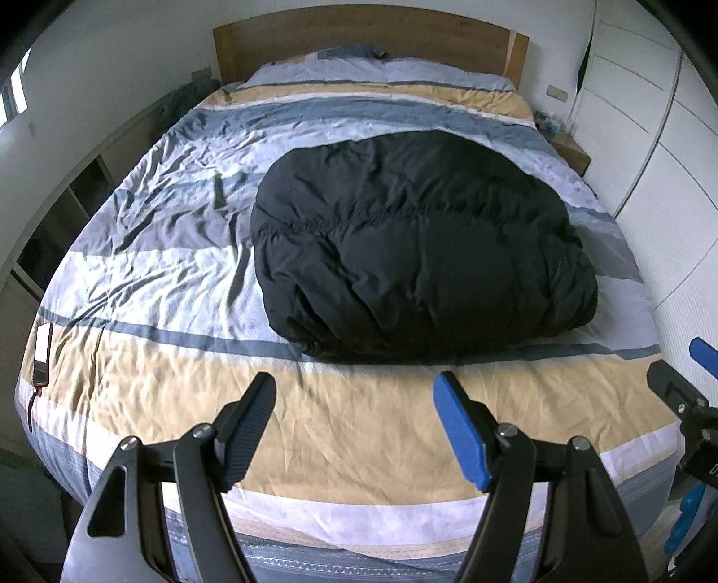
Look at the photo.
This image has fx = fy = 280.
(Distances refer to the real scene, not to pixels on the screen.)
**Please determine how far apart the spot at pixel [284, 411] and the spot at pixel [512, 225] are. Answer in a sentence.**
The estimated distance from the spot at pixel [512, 225] to the spot at pixel [284, 411] is 36.2 cm.

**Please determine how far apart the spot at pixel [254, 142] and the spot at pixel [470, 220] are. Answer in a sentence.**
The estimated distance from the spot at pixel [470, 220] to the spot at pixel [254, 142] is 71.2 cm.

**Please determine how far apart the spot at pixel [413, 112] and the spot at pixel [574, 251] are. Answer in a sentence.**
The estimated distance from the spot at pixel [574, 251] to the spot at pixel [413, 112] is 79.9 cm.

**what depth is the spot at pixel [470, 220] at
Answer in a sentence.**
From the lens, the spot at pixel [470, 220] is about 28.7 cm away.

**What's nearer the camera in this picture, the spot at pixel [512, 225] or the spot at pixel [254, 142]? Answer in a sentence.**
Of the spot at pixel [512, 225] and the spot at pixel [254, 142], the one in front from the camera's view is the spot at pixel [512, 225].

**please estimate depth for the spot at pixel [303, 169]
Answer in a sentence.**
In this image, the depth of the spot at pixel [303, 169] is roughly 35.5 cm.

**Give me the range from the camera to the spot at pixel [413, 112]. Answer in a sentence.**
The scene depth at the spot at pixel [413, 112] is 81.1 cm.

